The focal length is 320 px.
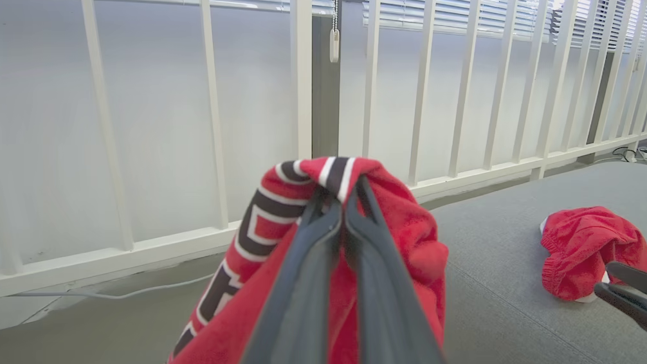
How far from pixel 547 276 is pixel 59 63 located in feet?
3.240

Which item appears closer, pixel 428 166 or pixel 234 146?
pixel 234 146

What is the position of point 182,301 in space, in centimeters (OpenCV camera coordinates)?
(-33.9, 28.8, 77.9)

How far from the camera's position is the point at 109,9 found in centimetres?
66.9

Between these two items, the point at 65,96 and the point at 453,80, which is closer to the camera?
the point at 65,96

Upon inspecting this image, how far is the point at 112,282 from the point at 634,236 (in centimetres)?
108.6

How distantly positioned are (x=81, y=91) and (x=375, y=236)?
0.872 m

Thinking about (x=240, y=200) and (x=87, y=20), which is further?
(x=240, y=200)

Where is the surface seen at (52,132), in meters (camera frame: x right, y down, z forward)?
(-0.617, -0.112, 0.699)

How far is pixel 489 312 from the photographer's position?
1.496ft

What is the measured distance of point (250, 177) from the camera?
968mm

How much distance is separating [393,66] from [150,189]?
85.1 cm

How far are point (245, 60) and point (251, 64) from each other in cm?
1.9

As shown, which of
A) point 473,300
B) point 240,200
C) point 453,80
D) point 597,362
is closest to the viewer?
point 597,362

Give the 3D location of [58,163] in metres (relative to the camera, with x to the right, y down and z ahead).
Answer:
(-0.621, -0.044, 0.728)

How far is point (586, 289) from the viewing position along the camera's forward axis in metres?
0.392

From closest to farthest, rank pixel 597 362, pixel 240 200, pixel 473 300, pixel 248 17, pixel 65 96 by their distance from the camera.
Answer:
pixel 597 362 → pixel 473 300 → pixel 65 96 → pixel 248 17 → pixel 240 200

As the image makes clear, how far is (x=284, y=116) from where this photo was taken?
964mm

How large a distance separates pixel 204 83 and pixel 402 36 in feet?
2.381

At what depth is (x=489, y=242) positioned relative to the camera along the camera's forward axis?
0.548 meters

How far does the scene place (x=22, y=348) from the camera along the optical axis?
627 millimetres

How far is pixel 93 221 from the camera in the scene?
808 mm

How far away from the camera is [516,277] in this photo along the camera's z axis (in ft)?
1.542
